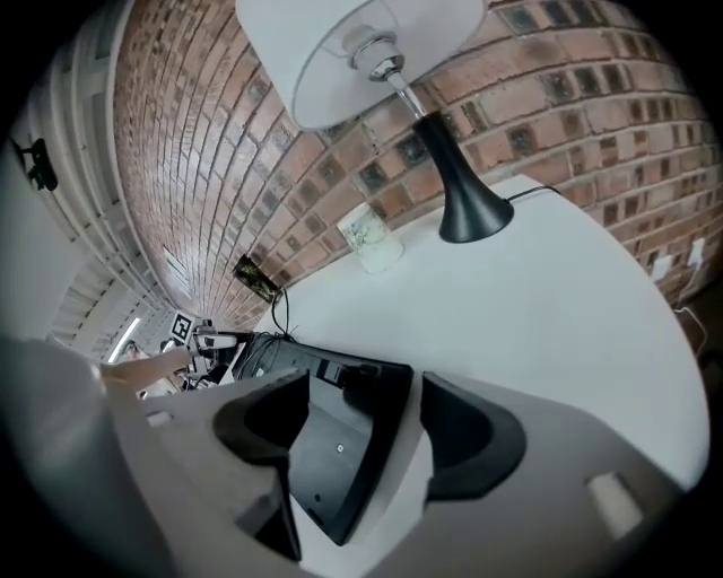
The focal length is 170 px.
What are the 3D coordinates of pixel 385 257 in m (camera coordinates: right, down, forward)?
(0.033, -0.039, 0.238)

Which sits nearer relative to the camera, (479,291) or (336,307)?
(479,291)

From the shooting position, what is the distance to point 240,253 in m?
0.58

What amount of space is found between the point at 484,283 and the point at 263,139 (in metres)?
0.46

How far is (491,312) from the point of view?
0.11 meters

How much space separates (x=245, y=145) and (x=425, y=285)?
47.6cm

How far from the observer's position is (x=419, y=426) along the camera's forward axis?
0.288 ft

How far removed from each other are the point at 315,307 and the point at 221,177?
46.5cm

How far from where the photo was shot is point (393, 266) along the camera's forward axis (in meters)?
0.24

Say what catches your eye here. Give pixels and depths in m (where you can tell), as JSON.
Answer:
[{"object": "small glass jar", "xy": [369, 239]}, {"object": "lamp", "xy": [465, 208], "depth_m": 0.163}]

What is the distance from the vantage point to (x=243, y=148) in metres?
0.28

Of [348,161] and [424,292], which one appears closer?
[424,292]

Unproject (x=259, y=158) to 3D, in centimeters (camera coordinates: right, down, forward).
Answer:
(-23.5, -28.9, 29.9)

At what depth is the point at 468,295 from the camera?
133 millimetres

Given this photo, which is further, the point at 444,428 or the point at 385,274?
the point at 385,274

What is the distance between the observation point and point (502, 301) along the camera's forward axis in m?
0.11

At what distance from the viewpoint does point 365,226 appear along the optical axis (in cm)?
21.7

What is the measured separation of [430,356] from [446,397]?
52mm
